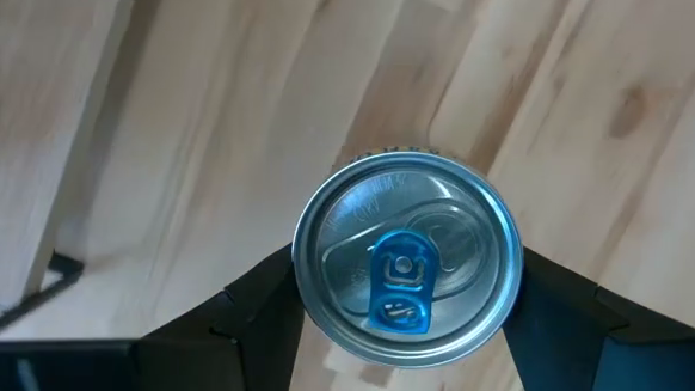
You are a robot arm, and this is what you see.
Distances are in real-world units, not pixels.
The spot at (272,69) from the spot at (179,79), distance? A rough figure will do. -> I'd say 5 centimeters.
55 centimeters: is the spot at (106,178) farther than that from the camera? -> No
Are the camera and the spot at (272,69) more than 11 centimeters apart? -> Yes
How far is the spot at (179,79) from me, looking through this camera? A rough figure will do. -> The spot at (179,79) sits about 21 centimeters away.
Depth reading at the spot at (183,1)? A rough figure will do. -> Roughly 21 centimeters from the viewpoint.
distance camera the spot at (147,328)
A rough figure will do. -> Maybe 24 centimeters.
